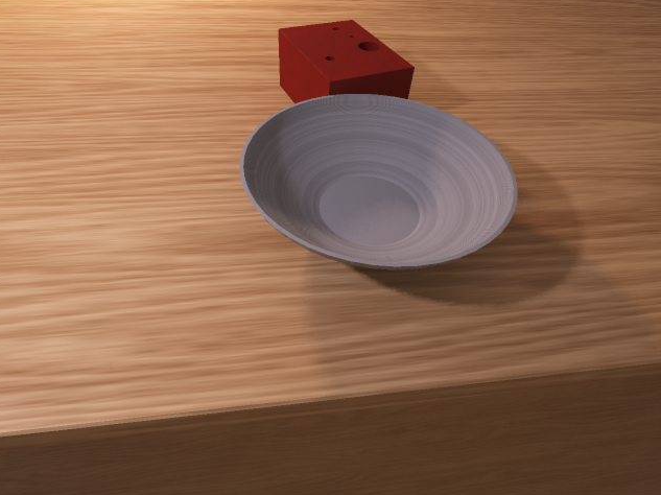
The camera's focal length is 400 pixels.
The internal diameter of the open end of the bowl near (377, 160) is 24.0 centimetres.
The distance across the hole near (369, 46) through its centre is 2.8 centimetres.
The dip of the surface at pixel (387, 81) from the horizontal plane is 90°.
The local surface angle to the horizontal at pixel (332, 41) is 0°.
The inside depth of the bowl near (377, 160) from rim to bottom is 5.8 centimetres.
